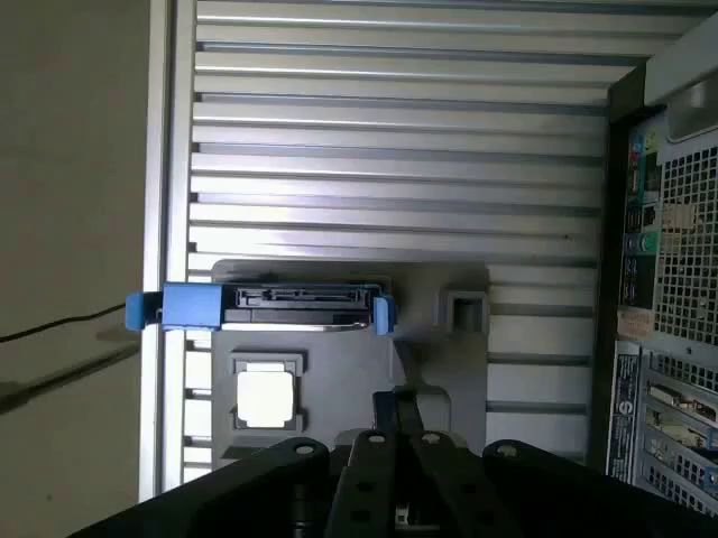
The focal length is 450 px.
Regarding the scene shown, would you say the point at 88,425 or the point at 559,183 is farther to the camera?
the point at 88,425

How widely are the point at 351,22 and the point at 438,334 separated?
257 mm

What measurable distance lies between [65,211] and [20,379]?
0.46 metres

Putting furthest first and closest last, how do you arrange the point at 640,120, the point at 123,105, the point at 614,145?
1. the point at 123,105
2. the point at 614,145
3. the point at 640,120

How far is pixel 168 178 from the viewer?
0.36 metres

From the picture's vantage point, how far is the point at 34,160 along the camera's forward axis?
1168 millimetres

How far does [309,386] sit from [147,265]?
16.1cm

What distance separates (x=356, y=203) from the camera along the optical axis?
1.158 ft

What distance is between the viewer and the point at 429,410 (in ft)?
0.68

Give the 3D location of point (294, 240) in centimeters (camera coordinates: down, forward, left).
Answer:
(-2.8, 35.3, 5.1)

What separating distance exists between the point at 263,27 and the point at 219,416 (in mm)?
311

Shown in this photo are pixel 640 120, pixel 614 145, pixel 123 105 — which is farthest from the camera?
pixel 123 105

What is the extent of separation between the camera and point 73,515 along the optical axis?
3.838 feet

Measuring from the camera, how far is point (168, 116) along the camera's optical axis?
36.0cm

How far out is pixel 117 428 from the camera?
116.4 cm

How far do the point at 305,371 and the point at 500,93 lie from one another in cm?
26.8

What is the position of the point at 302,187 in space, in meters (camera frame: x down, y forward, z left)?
(-0.070, 0.353, 0.044)

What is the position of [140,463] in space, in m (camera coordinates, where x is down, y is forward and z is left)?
(0.152, 0.355, 0.176)

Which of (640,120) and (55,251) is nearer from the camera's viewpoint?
(640,120)

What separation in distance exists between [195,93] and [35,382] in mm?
1173

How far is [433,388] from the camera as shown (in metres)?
0.22

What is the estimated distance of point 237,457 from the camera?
34.3cm
